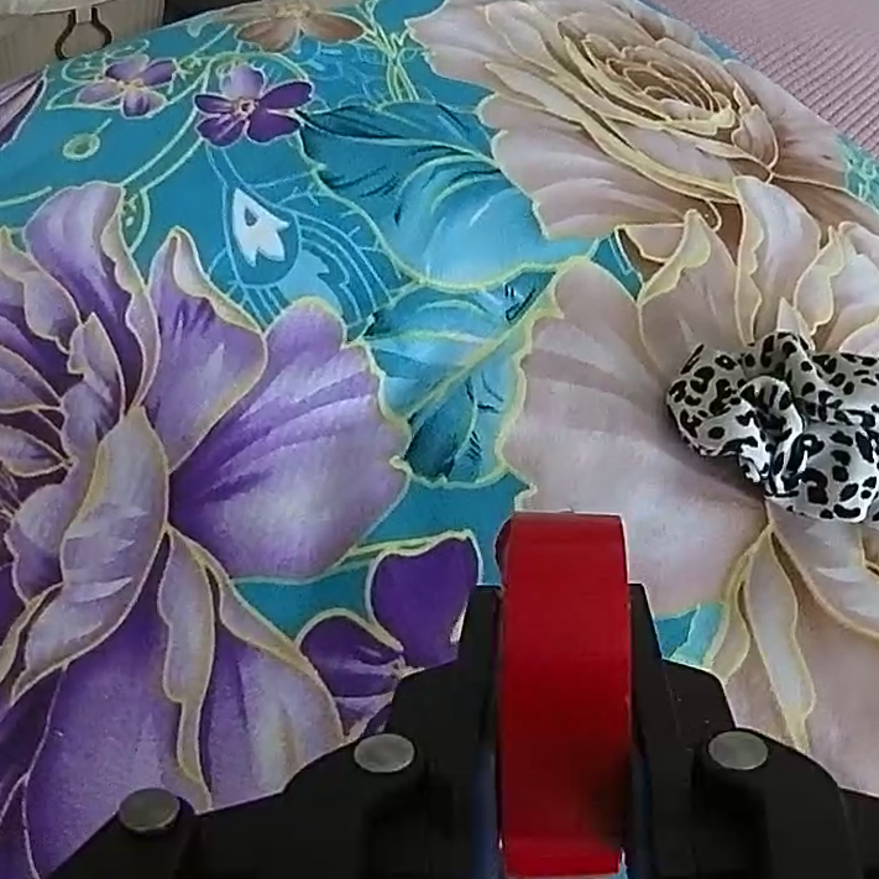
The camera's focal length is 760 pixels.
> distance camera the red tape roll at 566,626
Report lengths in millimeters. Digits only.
85
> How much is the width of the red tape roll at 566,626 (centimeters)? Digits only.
1.5
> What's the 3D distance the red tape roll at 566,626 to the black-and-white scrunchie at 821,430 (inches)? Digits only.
5.6
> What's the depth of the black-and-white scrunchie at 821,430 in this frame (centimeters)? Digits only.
20.6
